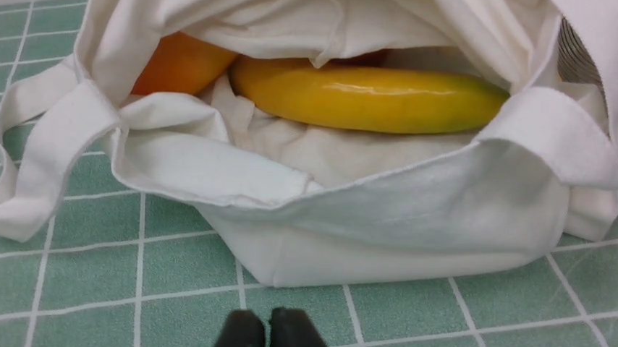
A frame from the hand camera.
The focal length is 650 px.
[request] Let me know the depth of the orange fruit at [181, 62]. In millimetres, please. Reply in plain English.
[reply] Estimated at 350 millimeters.
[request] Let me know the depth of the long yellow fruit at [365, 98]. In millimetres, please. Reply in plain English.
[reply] Estimated at 350 millimeters.
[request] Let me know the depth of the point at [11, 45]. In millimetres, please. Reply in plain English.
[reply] Estimated at 489 millimeters.
